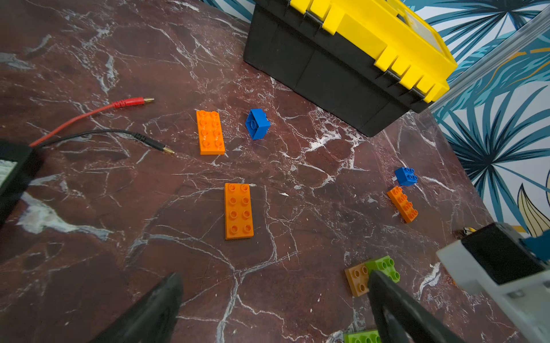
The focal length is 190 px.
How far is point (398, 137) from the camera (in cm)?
51.2
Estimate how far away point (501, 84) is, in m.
0.588
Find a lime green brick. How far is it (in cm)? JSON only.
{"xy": [382, 265], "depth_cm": 26.4}
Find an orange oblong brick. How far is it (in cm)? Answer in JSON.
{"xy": [239, 229], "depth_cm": 22.5}
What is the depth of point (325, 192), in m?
0.319
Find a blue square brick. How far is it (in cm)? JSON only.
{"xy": [258, 124], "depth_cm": 28.2}
